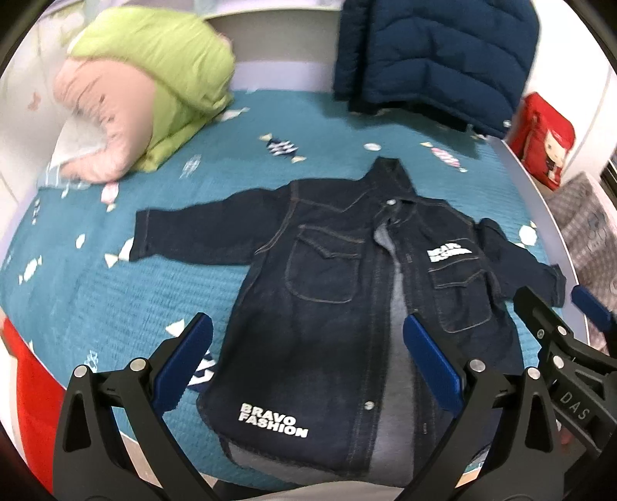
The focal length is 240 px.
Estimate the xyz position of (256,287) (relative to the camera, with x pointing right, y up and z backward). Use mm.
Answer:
(-85, -62, -375)

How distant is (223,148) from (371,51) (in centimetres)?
49.5

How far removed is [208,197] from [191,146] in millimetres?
270

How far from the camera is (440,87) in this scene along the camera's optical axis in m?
0.488

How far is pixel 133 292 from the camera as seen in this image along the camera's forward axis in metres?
0.359

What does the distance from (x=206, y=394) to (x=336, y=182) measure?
491 mm

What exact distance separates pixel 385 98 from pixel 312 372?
26.16 inches

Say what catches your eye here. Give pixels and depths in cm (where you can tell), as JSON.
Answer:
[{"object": "teal bedspread", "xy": [115, 293], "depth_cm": 35.2}, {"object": "red bag", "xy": [547, 135]}, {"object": "navy puffer jacket", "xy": [432, 53]}, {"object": "dark denim jacket", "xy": [332, 293], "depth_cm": 38.1}]

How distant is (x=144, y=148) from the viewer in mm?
493

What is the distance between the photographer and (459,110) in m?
0.507

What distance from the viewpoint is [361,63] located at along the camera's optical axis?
483mm

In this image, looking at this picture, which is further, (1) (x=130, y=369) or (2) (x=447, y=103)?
(2) (x=447, y=103)

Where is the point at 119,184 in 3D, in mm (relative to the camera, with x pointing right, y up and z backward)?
(-577, 198, -530)

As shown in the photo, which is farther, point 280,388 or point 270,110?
point 270,110

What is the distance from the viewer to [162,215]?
45.0cm

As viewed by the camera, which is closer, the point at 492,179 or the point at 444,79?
the point at 444,79

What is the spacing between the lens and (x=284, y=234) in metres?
0.437

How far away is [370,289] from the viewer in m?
0.386
